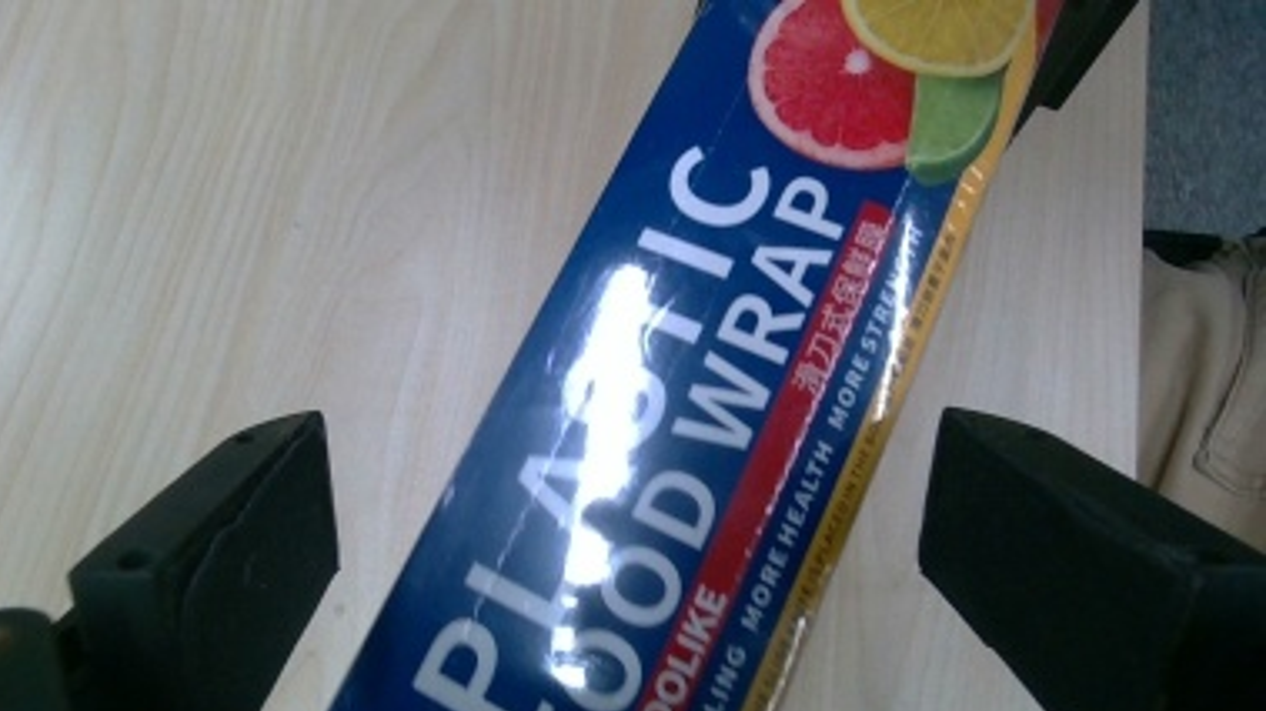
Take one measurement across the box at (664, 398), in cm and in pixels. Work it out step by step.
True span ≈ 5.0 cm
Opposite edges: (532, 329), (860, 502)
Span in pixels = √((860 - 532)² + (502 - 329)²) = 371 px
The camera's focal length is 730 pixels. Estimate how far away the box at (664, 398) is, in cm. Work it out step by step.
Distance from the camera = focal length × true span / span in pixels = 730 × 5.0 / 371 = 9.8 cm
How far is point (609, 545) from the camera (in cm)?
9.4
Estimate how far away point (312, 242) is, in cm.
24.0
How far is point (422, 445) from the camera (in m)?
0.226
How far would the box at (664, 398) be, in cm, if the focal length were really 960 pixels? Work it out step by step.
Distance from the camera = focal length × true span / span in pixels = 960 × 5.0 / 371 = 12.9 cm
